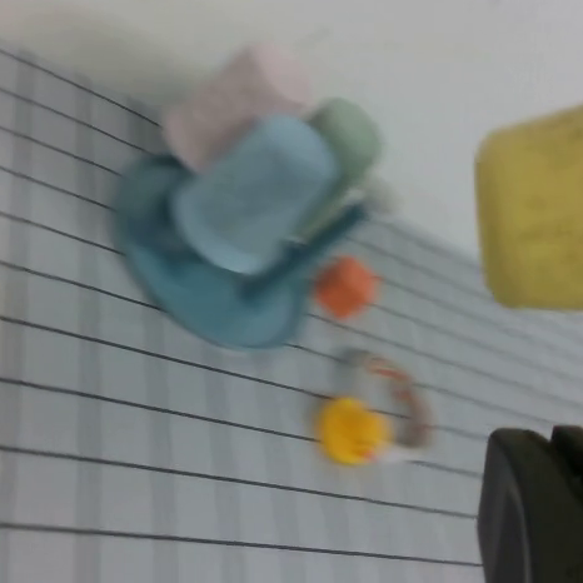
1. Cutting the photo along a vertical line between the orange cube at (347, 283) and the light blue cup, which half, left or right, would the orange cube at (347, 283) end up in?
Right
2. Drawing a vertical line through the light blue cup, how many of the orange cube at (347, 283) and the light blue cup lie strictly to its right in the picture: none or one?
One
